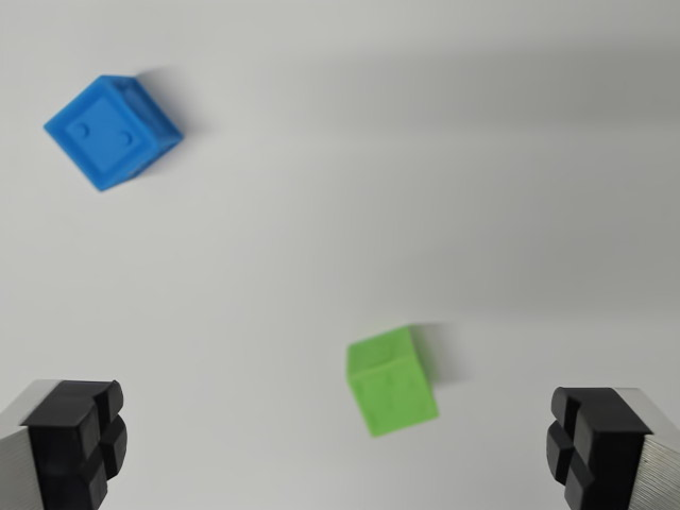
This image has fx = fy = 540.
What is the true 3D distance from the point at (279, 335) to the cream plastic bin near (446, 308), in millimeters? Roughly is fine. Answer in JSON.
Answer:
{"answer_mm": null}
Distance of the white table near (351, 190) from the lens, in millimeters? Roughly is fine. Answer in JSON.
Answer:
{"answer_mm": 405}
